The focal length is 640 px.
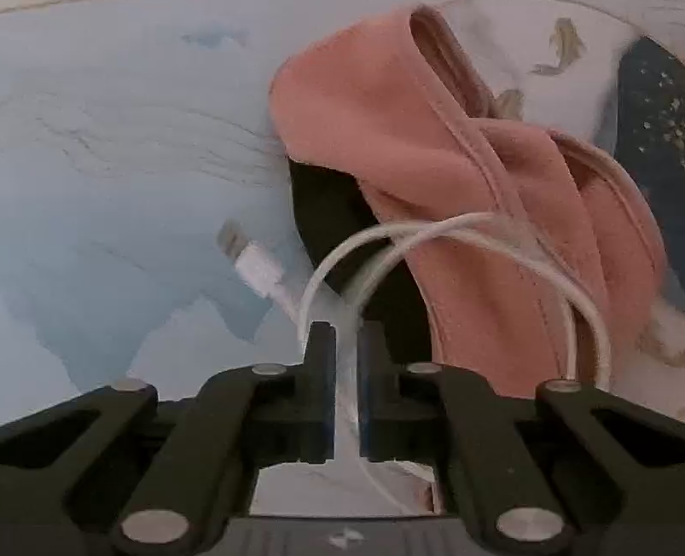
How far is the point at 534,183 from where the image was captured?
0.232 meters

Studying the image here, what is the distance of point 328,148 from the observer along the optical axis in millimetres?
253

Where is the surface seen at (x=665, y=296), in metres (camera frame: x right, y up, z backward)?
(0.150, -0.013, -0.270)

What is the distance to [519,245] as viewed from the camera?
0.735ft

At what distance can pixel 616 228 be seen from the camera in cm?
23.2

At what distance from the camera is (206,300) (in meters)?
0.257

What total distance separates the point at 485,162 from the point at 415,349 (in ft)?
0.252

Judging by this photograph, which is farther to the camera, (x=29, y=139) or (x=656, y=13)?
(x=656, y=13)

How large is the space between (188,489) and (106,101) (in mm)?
260

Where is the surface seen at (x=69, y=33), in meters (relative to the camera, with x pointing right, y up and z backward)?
(-0.146, 0.125, -0.297)

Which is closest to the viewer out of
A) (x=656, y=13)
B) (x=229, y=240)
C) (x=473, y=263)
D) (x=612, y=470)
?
(x=612, y=470)

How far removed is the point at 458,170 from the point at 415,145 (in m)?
0.021

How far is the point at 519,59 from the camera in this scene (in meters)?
0.311

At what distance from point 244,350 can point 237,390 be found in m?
0.158

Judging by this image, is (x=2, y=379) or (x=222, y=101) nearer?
(x=2, y=379)

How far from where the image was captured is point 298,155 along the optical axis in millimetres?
264

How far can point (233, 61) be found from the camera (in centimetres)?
29.8

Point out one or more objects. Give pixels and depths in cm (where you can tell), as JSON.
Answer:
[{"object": "white charging cable", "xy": [401, 230]}, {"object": "pink fleece cloth", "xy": [485, 172], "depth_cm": 22.6}]
